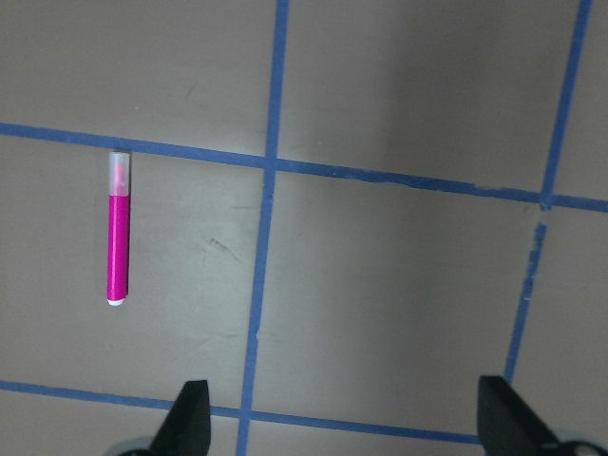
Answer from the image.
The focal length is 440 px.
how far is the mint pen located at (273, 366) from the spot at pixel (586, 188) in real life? I'd need a view that shows the mint pen, and this one doesn't.
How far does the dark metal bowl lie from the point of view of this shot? I can't spot any dark metal bowl.
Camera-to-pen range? It's 38.2 centimeters away.
